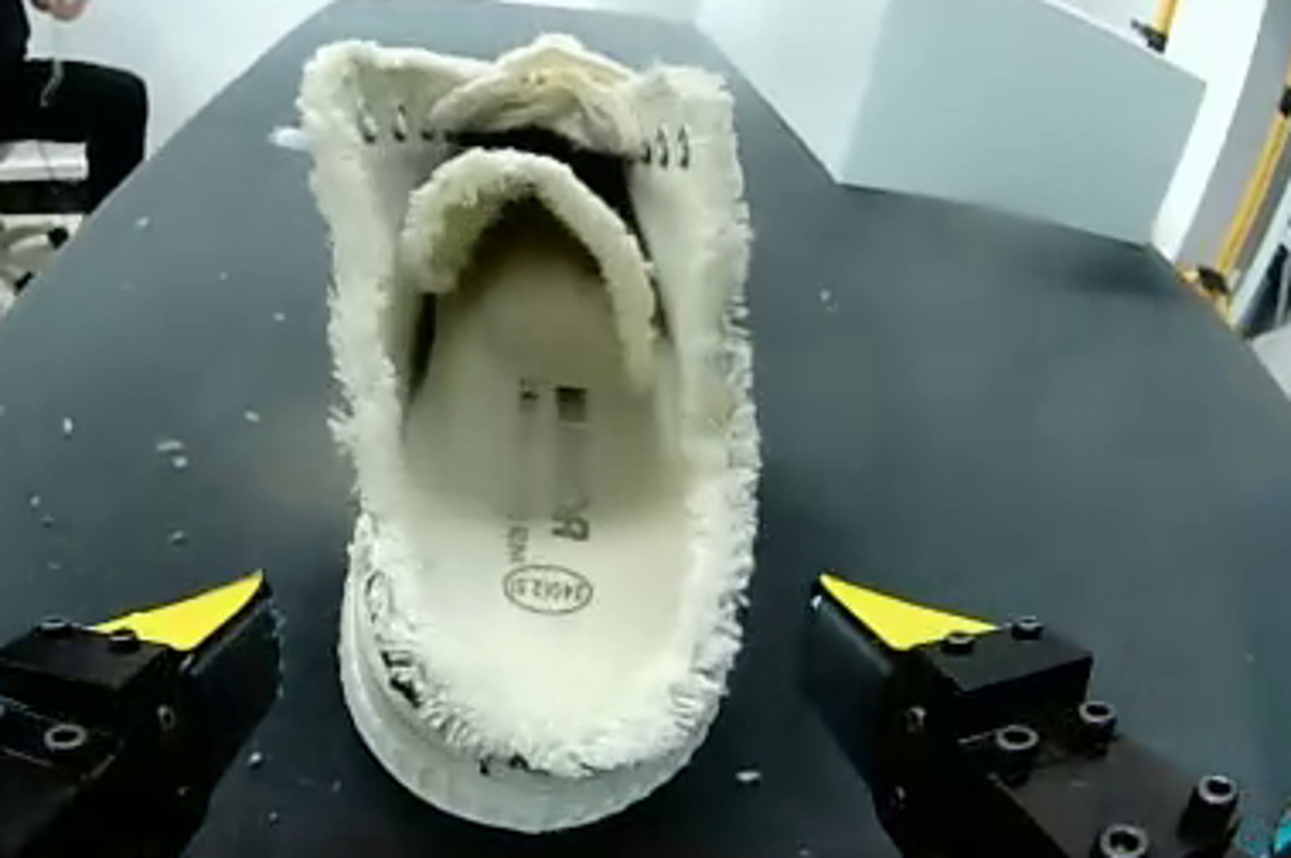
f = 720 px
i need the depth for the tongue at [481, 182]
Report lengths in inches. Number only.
5.7

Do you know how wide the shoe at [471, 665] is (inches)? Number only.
2.9

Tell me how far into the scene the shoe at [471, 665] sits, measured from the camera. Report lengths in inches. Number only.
4.1

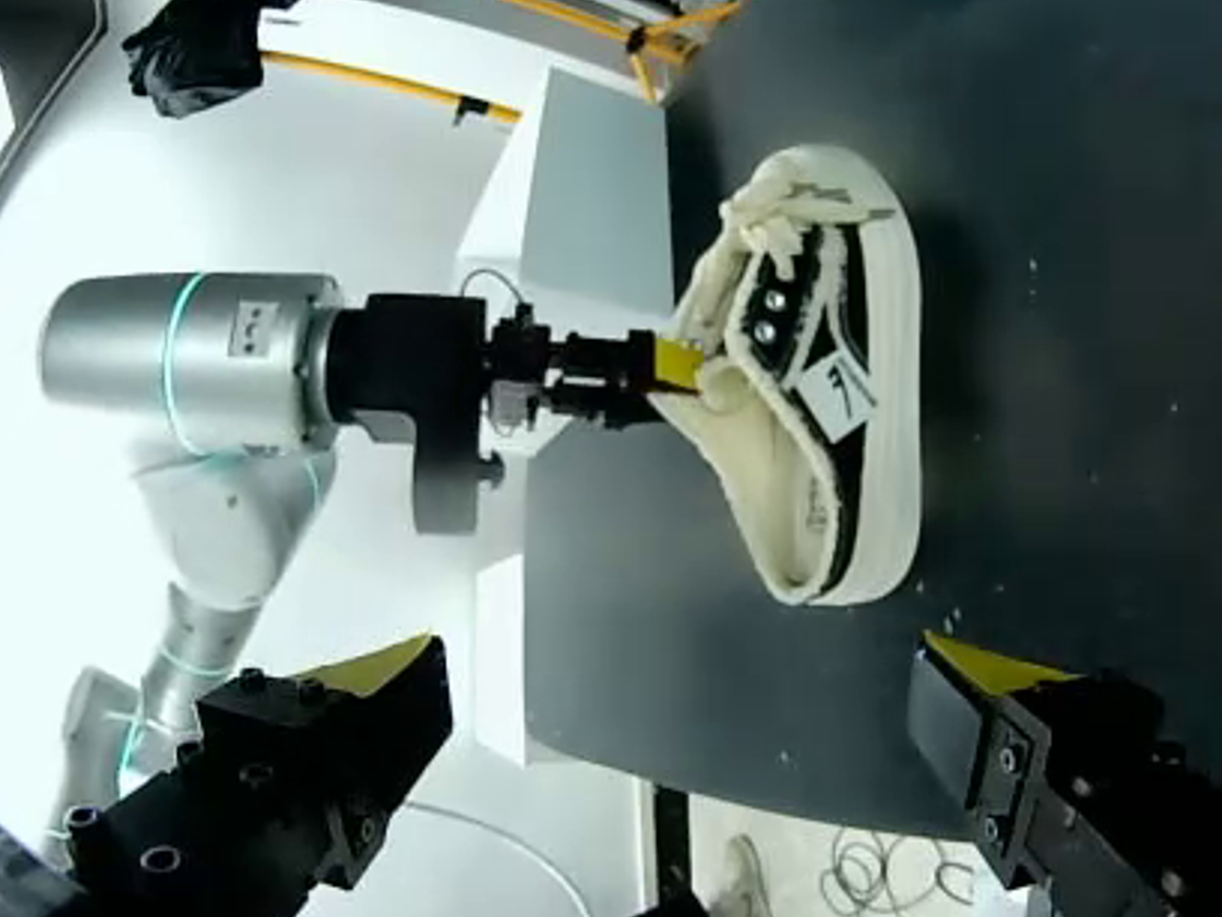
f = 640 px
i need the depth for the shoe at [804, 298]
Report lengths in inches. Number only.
11.1

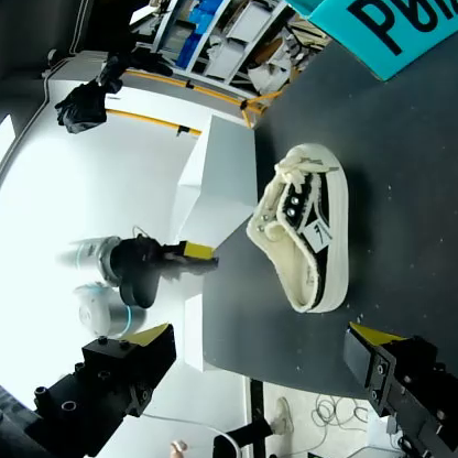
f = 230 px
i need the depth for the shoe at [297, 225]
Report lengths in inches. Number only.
10.6

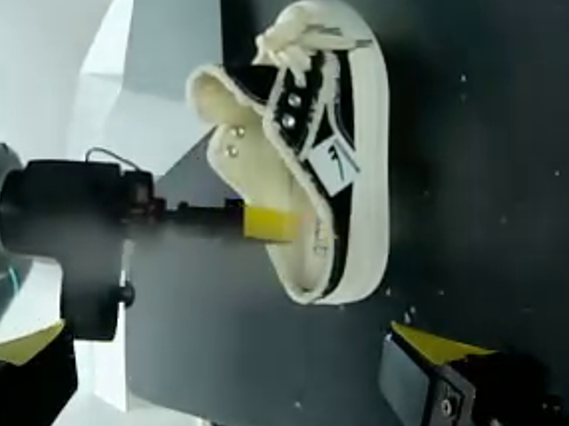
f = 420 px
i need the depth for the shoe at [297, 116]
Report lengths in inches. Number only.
10.7

